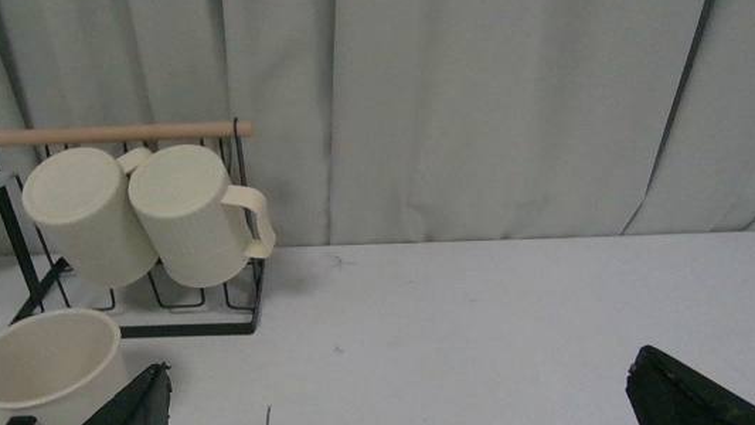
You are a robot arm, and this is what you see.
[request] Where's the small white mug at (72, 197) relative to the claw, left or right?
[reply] Left.
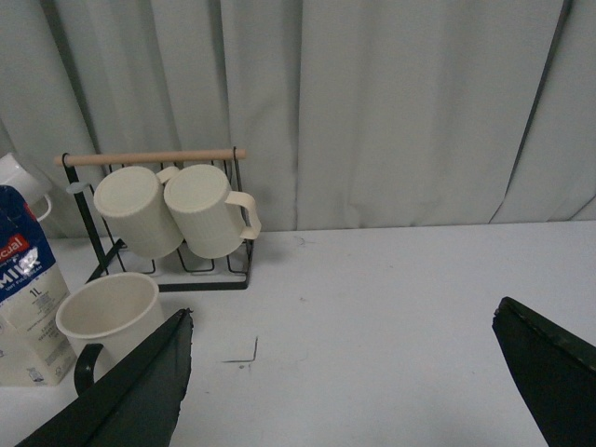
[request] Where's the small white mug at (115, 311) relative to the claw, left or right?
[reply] Left.
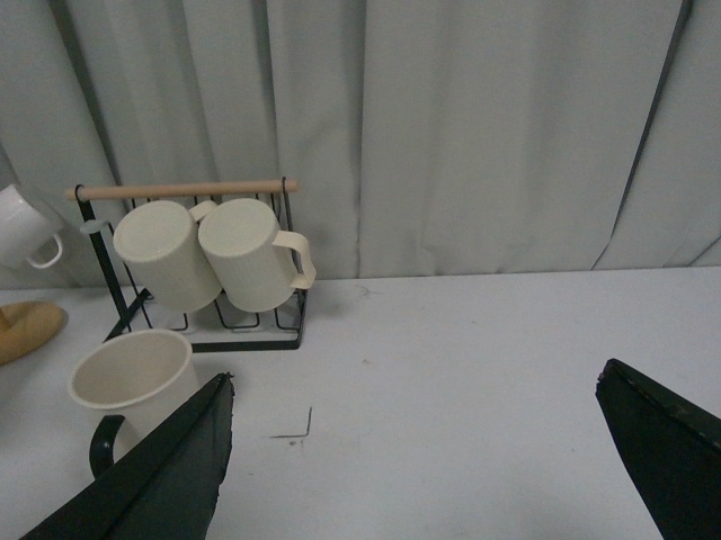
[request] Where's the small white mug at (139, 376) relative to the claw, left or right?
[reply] Left.
